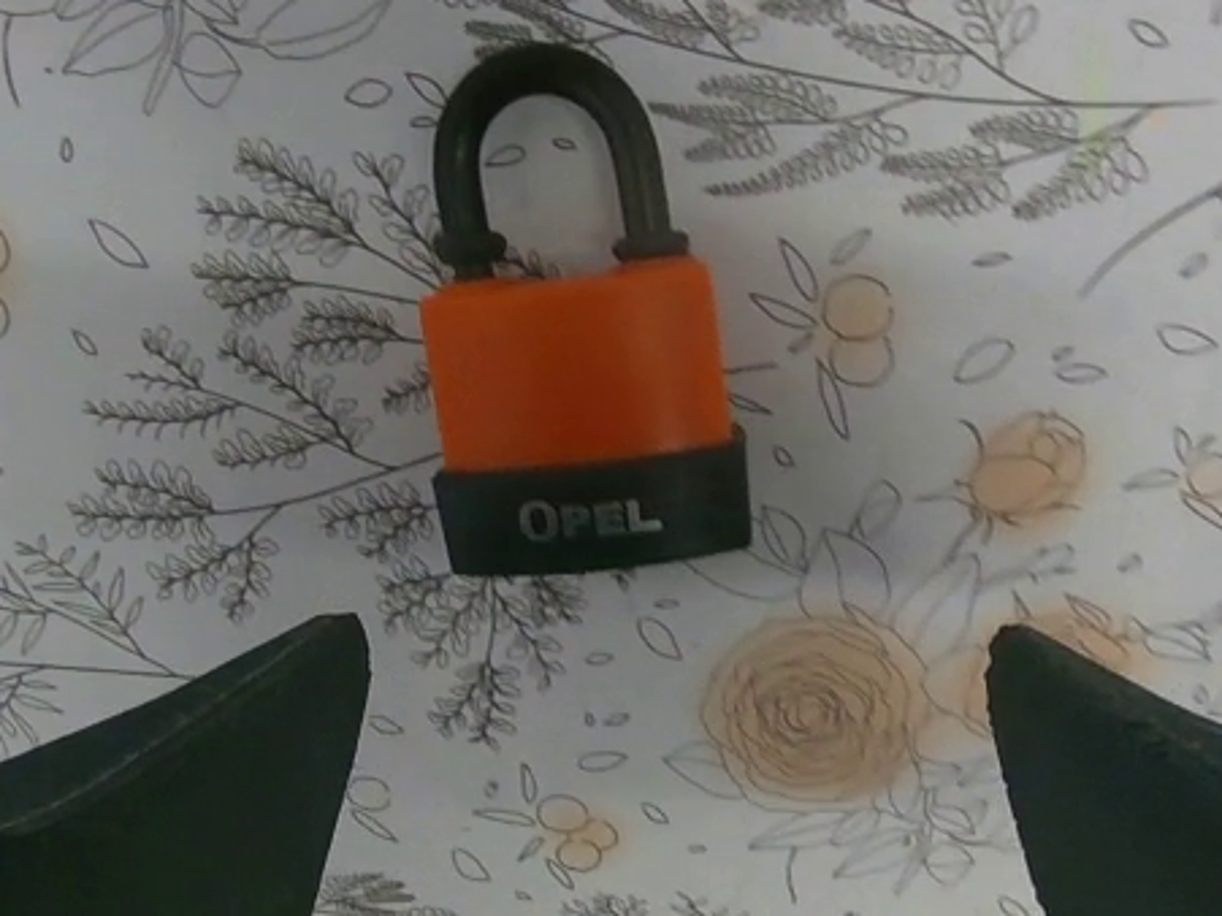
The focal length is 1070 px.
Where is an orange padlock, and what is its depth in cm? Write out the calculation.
Pixel: (592, 443)
Endpoints: (553, 48), (599, 566)
Apparent size = sqrt((599 - 553)**2 + (566 - 48)**2) = 520 px
Actual size ~ 7.2 cm
Depth = focal length * actual size / apparent size = 1070 * 7.2 / 520 = 14.8 cm
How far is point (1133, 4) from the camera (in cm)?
14.5
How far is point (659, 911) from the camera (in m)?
0.21
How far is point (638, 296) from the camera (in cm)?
14.4
